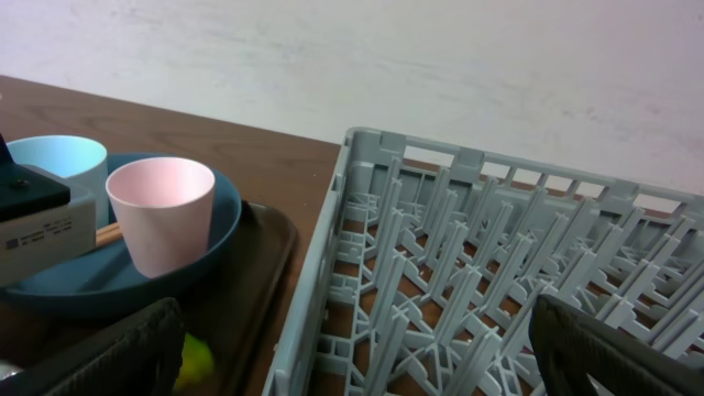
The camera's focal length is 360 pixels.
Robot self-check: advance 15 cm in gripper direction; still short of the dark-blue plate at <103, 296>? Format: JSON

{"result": false}

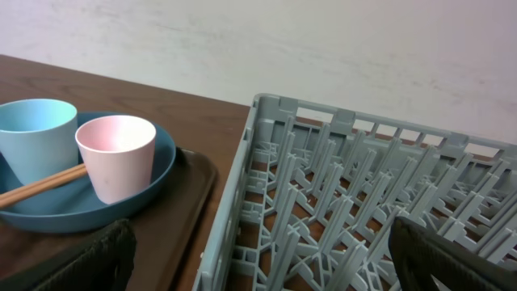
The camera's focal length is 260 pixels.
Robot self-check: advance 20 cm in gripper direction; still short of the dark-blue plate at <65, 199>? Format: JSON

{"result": false}

